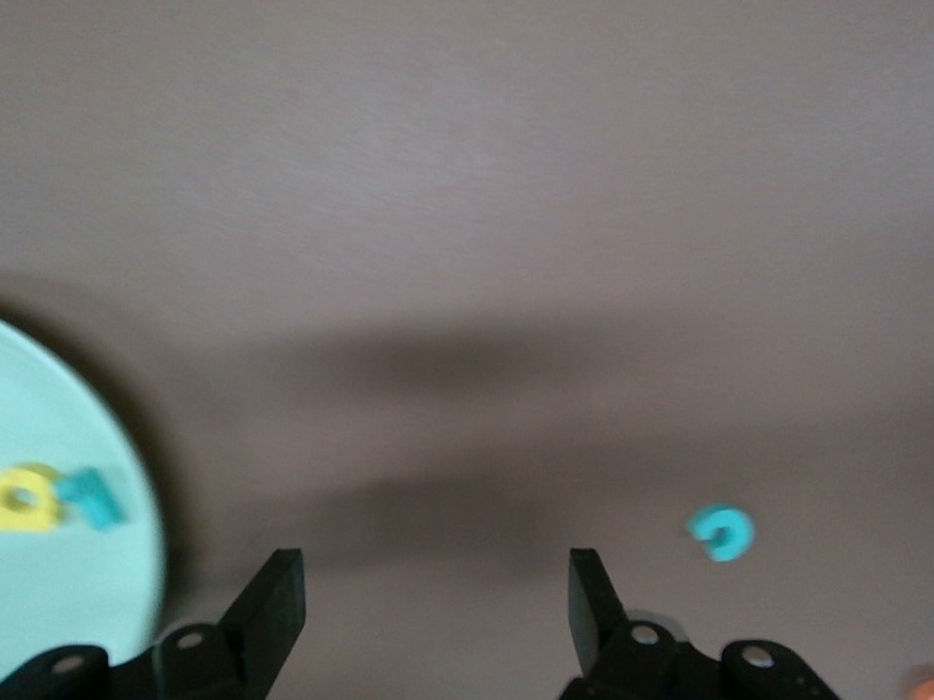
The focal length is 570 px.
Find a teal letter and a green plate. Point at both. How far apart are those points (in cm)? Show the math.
Teal letter: pixel (97, 495), depth ≈ 21.5 cm
Green plate: pixel (72, 585), depth ≈ 22.2 cm
Difference in the image plane ≈ 4.1 cm
Depth difference = 22.2 - 21.5 = 0.7 cm
Straight-line distance = √(difference in the image plane² + depth difference²) = √(4.1² + 0.7²) = 4.2 cm
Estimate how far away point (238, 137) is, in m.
0.21
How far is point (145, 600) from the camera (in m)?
0.21
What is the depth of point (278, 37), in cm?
20.4
